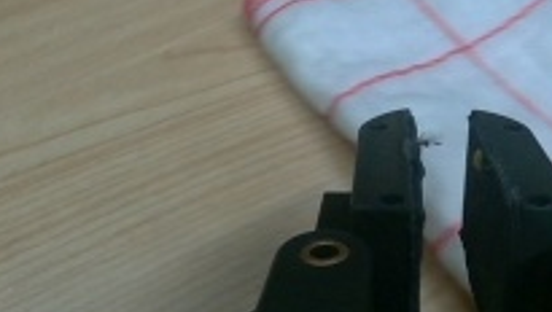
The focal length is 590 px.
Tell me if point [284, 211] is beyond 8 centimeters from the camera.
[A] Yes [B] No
A
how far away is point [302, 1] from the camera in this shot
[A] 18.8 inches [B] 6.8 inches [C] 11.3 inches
B
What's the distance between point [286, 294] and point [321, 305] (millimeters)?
4 millimeters
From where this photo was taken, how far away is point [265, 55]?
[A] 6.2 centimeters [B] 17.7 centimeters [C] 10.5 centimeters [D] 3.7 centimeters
B
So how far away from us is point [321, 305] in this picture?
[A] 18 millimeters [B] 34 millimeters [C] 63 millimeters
C
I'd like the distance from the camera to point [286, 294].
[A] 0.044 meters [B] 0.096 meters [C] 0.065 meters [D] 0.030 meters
C
